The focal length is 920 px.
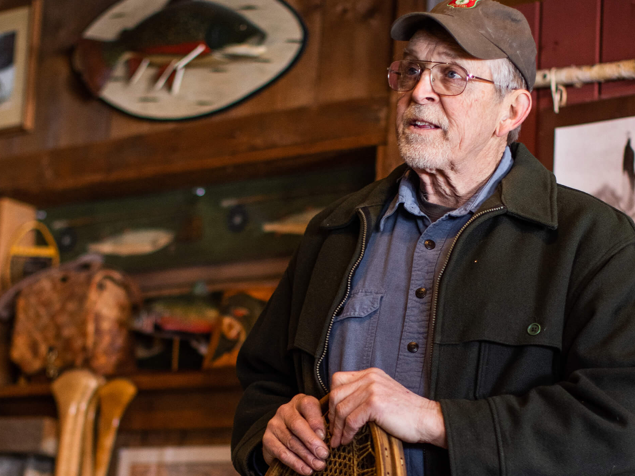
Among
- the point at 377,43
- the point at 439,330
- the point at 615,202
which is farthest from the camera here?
the point at 377,43

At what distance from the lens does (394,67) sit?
1.73m

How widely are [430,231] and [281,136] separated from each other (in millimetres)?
1240

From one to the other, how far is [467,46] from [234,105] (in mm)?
1422

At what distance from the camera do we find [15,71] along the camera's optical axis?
344 centimetres

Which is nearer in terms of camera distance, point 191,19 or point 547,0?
point 547,0

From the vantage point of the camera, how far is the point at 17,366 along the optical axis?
10.8 ft

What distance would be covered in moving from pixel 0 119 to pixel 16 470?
4.18 ft

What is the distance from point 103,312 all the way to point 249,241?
514mm

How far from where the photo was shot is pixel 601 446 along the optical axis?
1.29m

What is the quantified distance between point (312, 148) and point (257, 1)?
0.56 metres

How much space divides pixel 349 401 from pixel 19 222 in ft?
7.83

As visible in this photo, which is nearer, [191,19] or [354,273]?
[354,273]

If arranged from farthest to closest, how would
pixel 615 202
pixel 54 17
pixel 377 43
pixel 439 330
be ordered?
pixel 54 17 → pixel 377 43 → pixel 615 202 → pixel 439 330

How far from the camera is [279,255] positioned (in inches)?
114

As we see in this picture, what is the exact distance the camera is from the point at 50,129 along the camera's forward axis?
3309 mm

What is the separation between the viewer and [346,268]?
64.1 inches

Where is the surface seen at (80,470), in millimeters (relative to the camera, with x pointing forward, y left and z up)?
(2878, 733, -718)

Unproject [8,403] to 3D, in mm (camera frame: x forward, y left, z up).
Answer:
(3180, 1049, -562)

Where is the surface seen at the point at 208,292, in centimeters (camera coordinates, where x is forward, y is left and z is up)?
(293, 35, -17)

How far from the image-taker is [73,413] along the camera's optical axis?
9.36 feet

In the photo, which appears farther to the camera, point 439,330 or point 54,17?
point 54,17

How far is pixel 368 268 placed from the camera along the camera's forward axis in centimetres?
162
